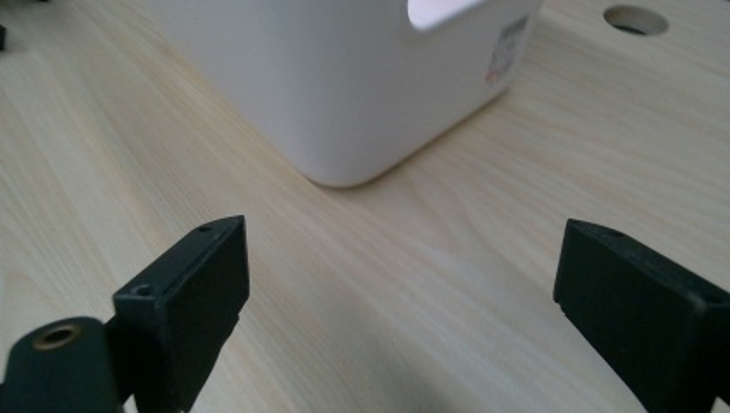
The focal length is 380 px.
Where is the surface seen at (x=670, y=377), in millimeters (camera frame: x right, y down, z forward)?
(52, 29, 63)

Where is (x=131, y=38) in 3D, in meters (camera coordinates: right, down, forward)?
(-0.193, -0.139, 0.309)

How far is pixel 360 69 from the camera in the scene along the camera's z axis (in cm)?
15.0

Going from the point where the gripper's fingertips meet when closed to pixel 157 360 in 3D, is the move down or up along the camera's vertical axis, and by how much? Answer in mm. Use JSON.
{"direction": "down", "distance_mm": 19}

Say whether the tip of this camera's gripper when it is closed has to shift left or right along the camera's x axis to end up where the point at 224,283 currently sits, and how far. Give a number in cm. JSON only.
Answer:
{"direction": "left", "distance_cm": 3.8}

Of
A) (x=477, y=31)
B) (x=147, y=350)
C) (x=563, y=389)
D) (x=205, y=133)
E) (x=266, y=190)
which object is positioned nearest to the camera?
(x=147, y=350)

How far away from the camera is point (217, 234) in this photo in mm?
80

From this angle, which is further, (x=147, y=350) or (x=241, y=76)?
(x=241, y=76)

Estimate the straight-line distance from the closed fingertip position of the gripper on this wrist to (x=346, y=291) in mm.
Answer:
74

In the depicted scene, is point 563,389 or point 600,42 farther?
point 600,42

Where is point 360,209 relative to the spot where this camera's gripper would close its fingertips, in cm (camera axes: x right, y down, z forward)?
(-1.1, -0.5, 9.1)

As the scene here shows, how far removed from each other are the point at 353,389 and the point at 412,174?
0.118 metres

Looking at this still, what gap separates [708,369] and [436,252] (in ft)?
0.420

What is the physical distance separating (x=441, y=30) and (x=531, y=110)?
0.111 metres

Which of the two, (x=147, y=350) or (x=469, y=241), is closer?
(x=147, y=350)

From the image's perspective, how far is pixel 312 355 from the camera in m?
0.159

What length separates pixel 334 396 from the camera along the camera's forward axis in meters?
0.150

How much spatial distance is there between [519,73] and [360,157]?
0.157 metres

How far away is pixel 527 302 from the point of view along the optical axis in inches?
6.74

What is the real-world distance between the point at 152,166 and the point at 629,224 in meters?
0.271

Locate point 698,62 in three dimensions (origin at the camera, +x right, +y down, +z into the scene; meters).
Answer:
(0.247, -0.106, 0.276)

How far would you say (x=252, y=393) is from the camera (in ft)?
0.497

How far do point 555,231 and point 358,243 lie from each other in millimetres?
101

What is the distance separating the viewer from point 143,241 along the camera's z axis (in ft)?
0.638

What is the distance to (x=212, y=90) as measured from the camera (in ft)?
0.874

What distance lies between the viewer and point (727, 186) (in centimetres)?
20.8

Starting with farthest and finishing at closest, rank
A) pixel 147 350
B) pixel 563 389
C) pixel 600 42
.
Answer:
1. pixel 600 42
2. pixel 563 389
3. pixel 147 350
